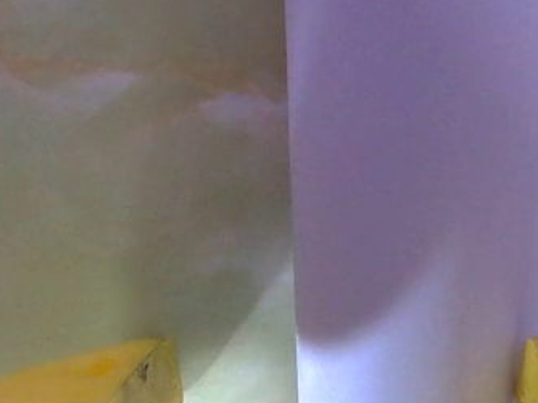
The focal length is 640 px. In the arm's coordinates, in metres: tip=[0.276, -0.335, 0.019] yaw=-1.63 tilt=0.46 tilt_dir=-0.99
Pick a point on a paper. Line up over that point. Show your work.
Paper: at (532, 34)
Spot straight below the gripper: (343, 325)
Error right in the picture ≈ 0.029 m
Error up in the picture ≈ 0.043 m
Picture right, in the arm's axes = (cos(yaw), sin(yaw)) = (cos(-1.63), sin(-1.63)) = (-0.059, -0.998)
Picture up, in the arm's axes = (-sin(yaw), cos(yaw)) = (0.998, -0.059)
Move = error right × picture right + error up × picture up = 0.029 × (-0.059, -0.998) + 0.043 × (0.998, -0.059) = (0.041, -0.031) m
Target = tip + move = (0.276, -0.335) + (0.041, -0.031) = (0.317, -0.366) m
Length of the move = √(0.041² + (-0.031)²) = 0.051 m
Lined up to begin with (within 0.02 m)? 0.051 ≥ 0.02, so no
